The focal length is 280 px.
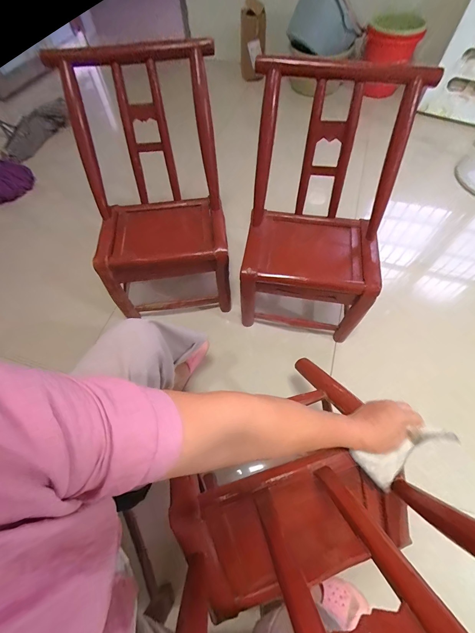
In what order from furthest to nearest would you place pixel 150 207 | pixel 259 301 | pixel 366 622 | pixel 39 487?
pixel 259 301
pixel 150 207
pixel 366 622
pixel 39 487

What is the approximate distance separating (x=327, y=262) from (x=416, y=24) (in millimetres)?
1790

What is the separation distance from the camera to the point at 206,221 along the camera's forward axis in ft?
3.091

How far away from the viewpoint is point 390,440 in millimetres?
414

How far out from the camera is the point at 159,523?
696 mm

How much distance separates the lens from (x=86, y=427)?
188 millimetres

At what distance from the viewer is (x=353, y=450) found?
0.431m

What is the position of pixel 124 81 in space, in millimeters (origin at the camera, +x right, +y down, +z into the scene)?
(-323, -670, 797)

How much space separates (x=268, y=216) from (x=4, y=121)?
1.392m

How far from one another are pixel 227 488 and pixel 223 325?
638mm

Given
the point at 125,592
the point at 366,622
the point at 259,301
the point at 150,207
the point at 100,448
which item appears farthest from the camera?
the point at 259,301

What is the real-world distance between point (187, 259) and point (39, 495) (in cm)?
68.3

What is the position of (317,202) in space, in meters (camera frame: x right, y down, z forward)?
(0.228, -0.327, 0.802)

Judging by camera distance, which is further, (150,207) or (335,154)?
(150,207)

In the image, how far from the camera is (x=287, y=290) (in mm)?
767

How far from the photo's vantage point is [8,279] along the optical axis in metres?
1.283

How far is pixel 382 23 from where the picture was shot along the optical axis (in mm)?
1553

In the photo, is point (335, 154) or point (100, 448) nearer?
point (100, 448)

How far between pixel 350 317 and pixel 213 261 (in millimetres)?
431

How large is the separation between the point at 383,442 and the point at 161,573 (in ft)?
2.056

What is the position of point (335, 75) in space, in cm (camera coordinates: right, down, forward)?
(21.7, -53.1, 61.8)

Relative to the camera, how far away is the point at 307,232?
0.845m

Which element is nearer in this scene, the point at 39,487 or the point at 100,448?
the point at 39,487
